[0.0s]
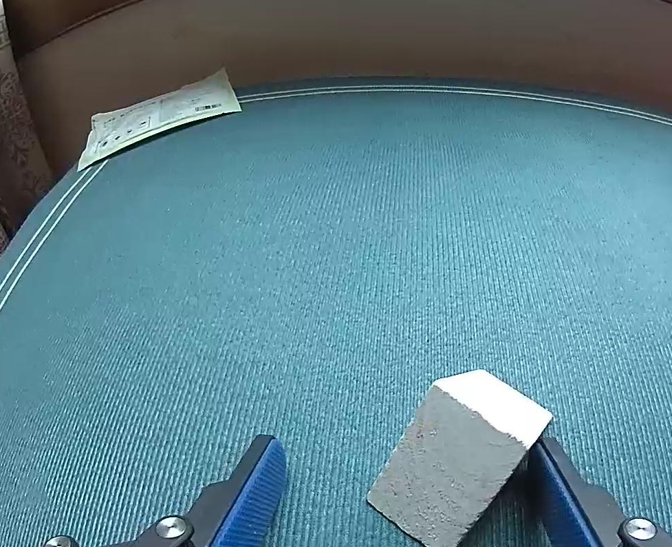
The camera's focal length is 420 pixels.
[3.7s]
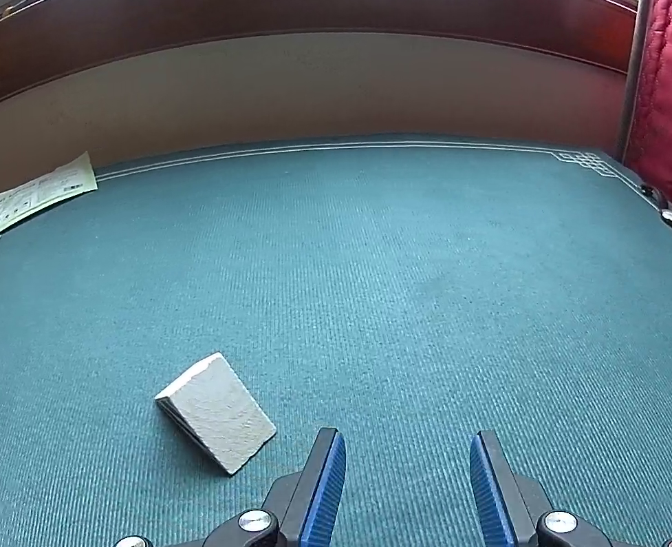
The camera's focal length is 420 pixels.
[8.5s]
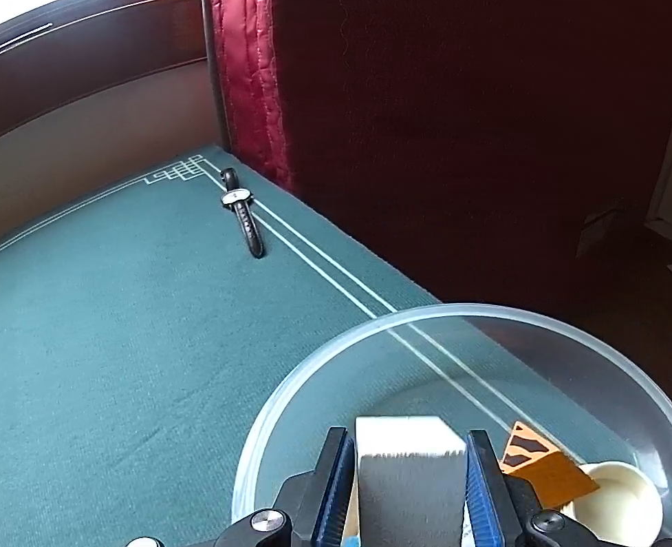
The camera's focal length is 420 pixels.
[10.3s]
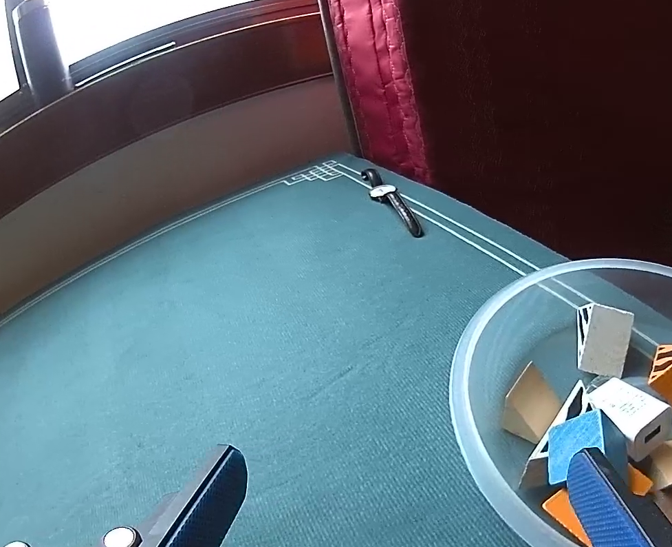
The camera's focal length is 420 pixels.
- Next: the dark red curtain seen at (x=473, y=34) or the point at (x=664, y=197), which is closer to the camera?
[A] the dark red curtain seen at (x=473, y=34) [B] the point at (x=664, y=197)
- [A] the dark red curtain seen at (x=473, y=34)
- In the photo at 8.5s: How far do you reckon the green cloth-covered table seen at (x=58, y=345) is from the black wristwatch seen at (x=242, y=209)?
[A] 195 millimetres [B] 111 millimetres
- [A] 195 millimetres
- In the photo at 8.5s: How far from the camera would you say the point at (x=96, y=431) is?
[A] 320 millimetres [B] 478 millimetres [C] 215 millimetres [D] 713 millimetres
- [C] 215 millimetres
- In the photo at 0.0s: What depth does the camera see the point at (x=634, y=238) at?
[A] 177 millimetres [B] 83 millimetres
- [A] 177 millimetres
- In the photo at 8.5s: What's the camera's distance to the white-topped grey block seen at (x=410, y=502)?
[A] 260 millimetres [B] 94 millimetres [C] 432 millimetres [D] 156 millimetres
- [B] 94 millimetres
